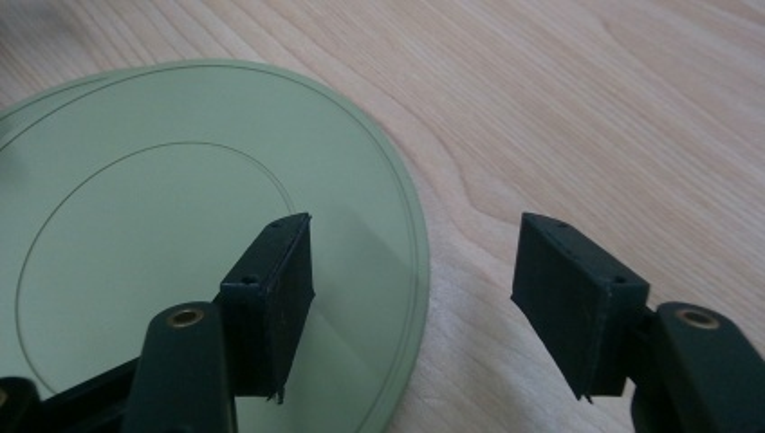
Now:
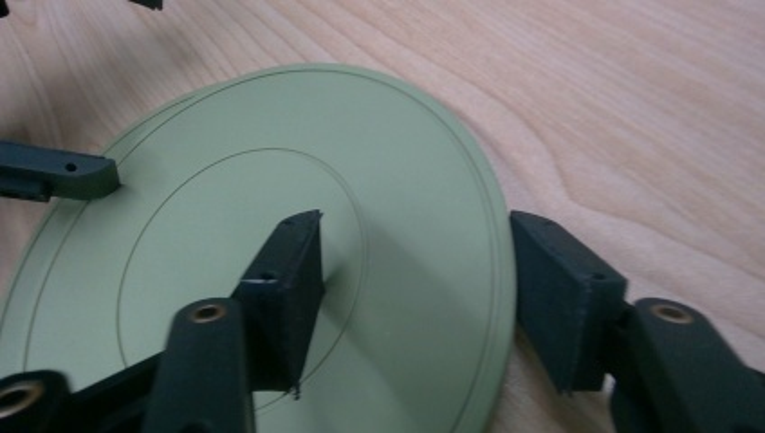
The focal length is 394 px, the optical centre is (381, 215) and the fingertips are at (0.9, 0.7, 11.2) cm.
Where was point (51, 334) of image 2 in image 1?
out of view
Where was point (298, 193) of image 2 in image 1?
[232, 190]
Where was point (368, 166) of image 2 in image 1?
[300, 169]
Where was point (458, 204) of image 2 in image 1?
[382, 207]
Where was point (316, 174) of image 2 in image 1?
[248, 173]
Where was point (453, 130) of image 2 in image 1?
[377, 140]
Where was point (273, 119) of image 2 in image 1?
[201, 115]
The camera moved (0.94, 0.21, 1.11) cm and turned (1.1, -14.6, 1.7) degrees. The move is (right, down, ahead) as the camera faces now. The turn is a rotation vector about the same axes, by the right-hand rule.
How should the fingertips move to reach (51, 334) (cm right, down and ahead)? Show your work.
Same point in image 1: out of view, so can't triangulate
Depth ≈ 11.0 cm
Right of the camera = (x - centre x) × depth / focal length = (51 - 381) × 11.0 / 394 = -9.2 cm
Down from the camera = (y - centre y) × depth / focal length = (334 - 215) × 11.0 / 394 = 3.3 cm
From the fingertips = (right, down, depth) - fingertips = (-9.2, 3.3, 11.0) - (0.9, 0.7, 11.2) = (-10.1, 2.6, -0.2) cm
Between the fingers? no
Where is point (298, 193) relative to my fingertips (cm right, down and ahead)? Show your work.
Same point in image 1: (232, 190)
Lens distortion: small
Corrected for the turn = (232, 190) rotated by (-1.1, 14.6, -1.7) degrees = (338, 202)
Shift in x = 338 - 298 = 40 px
Pixels from centre = 338 - 381 = -43 px
Depth = (focal length × move right - pixels from centre × move ahead) / shift = (394 × 0.94 - (-43) × 1.11) / 40 = (370.36 - (-47.73)) / 40 = 418.09 / 40 = 10.5 cm
Right of the camera = (x - centre x) × depth / focal length = (298 - 381) × 10.5 / 394 = -2.2 cm
Down from the camera = (y - centre y) × depth / focal length = (193 - 215) × 10.5 / 394 = -0.6 cm
From the fingertips = (right, down, depth) - fingertips = (-2.2, -0.6, 10.5) - (0.9, 0.7, 11.2) = (-3.1, -1.3, -0.7) cm
Between the fingers? maybe
